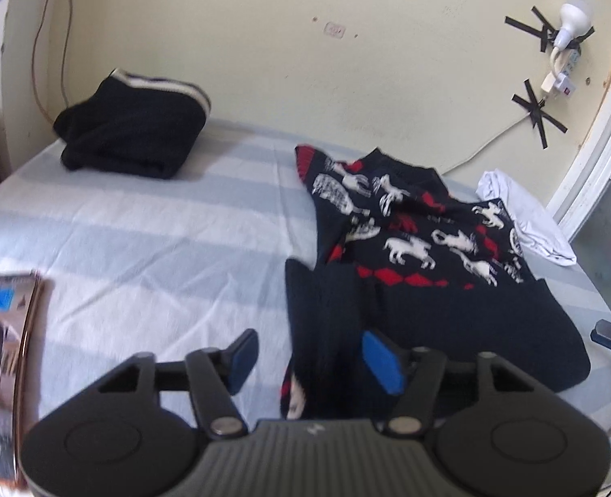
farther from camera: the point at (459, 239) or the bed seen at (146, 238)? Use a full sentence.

Checking the point at (459, 239) against the bed seen at (146, 238), the farther from the camera turns out to be the point at (459, 239).

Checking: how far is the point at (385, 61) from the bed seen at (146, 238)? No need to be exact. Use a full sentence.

The actual distance between the point at (385, 61) and the bed seen at (146, 238) is close to 51 cm.

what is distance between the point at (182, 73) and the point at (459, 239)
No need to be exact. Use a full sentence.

The point at (182, 73) and the point at (459, 239) sit about 55 cm from each other.

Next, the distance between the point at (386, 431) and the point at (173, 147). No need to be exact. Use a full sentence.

The segment joining the point at (386, 431) and the point at (173, 147) has a length of 36 cm.

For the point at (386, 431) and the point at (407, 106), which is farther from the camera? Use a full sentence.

Of the two, the point at (386, 431) and the point at (407, 106), the farther is the point at (407, 106).

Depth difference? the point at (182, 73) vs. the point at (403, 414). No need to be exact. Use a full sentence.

Taking the point at (403, 414) as the reference, the point at (182, 73) is farther away by 41 cm.

